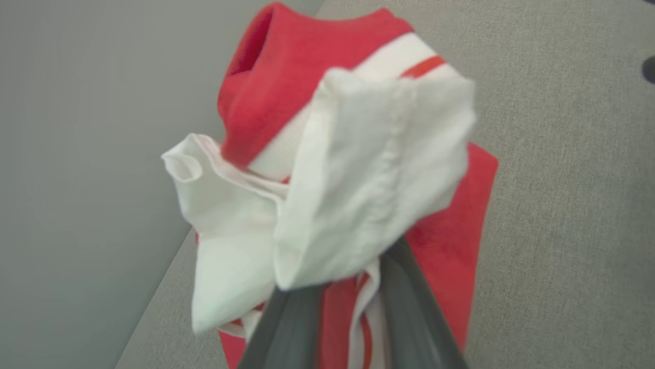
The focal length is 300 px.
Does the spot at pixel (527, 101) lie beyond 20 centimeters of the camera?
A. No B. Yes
B.

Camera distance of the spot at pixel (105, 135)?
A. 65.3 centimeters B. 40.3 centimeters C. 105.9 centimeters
B.

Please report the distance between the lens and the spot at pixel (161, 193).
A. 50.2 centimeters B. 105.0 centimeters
A.

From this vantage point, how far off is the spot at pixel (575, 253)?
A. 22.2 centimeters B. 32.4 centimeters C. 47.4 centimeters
A.

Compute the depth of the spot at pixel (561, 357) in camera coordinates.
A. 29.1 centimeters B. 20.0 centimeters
B.

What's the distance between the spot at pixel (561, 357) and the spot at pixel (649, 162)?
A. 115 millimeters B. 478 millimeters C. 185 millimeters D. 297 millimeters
C.

